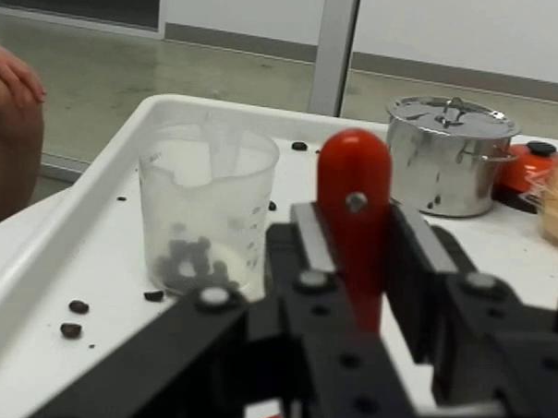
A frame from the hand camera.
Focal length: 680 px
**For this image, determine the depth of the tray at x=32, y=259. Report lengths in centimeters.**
about 36.4 centimeters

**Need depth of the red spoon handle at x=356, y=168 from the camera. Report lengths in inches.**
about 6.5 inches

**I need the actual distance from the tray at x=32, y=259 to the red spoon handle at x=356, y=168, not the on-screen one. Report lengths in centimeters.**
about 25.4 centimeters

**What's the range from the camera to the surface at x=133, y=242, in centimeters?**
about 43.1 centimeters

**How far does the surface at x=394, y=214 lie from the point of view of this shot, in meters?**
about 0.165 meters

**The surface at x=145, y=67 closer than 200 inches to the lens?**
yep

